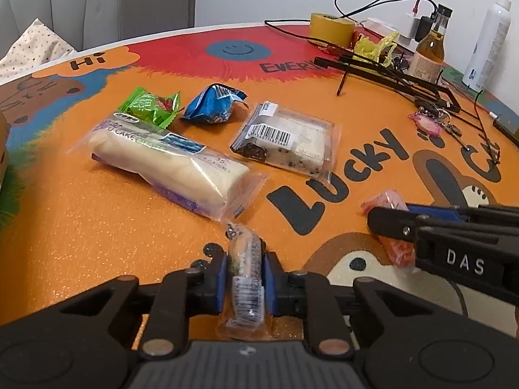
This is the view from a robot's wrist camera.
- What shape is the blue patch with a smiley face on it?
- Oval
- Which lies at a shorter distance from the camera: the square barcode pack seen at (290, 141) or the red packet seen at (387, 200)? Answer in a sentence.
- I'd say the red packet.
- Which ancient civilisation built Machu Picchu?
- The Inca
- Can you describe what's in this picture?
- A black robotic gripper reaches over a colourful cartoon-patterned table with several wrapped snacks on it, while cables, a bottle and other items sit towards the back.
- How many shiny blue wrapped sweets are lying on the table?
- There is one shiny blue wrapped sweet.
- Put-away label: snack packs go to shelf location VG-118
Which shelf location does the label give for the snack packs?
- VG-118
- Not the length, the width: how wide is the long cake roll seen at (168, 164)? (in centimetres) Tell me briefly.
- Looks like 4.0 cm.
